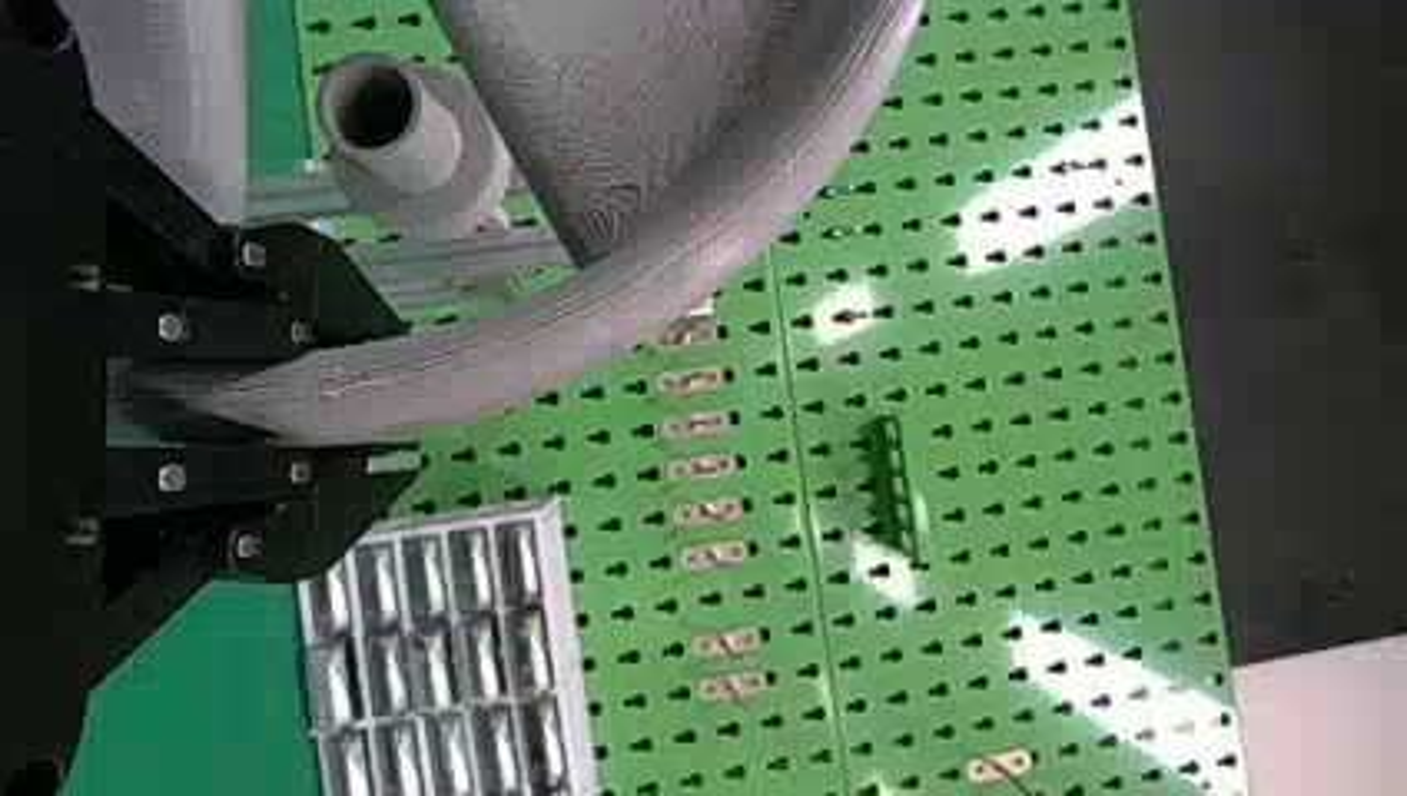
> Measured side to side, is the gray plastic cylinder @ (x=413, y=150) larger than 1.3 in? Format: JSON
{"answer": true}
